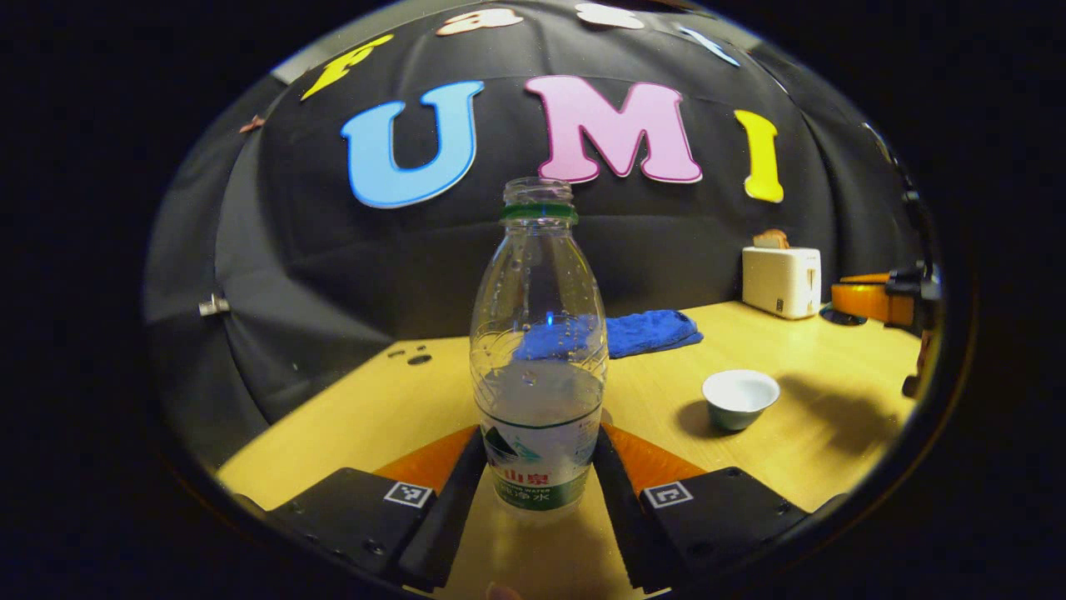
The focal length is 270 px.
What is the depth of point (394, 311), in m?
0.530
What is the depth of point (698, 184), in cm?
42.8
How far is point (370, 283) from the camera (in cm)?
49.6
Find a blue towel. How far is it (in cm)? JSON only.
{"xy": [656, 330], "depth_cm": 40.3}
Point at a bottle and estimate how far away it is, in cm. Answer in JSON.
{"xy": [538, 323], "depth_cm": 9.2}
